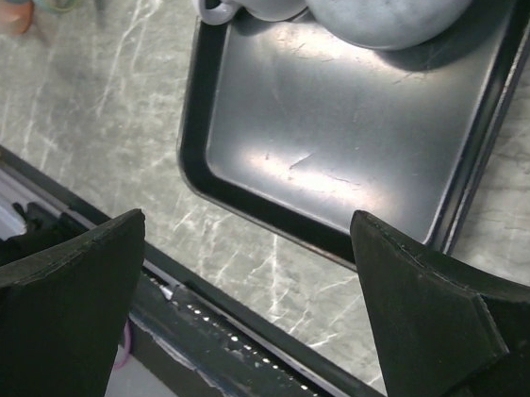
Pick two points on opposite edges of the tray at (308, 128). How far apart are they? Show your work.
Physical span ≈ 26.1 cm
Opposite edges: (182, 172), (512, 90)
Apparent span = √((512 - 182)² + (172 - 90)²) = 340 px
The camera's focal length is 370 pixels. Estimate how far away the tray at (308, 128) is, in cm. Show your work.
Depth = focal length × physical span / apparent span = 370 × 26.1 / 340 = 28.4 cm
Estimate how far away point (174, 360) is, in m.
0.416
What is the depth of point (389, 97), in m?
0.256
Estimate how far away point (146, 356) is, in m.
0.447
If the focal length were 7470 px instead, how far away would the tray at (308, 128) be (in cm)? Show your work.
Depth = focal length × physical span / apparent span = 7470 × 26.1 / 340 = 573.4 cm
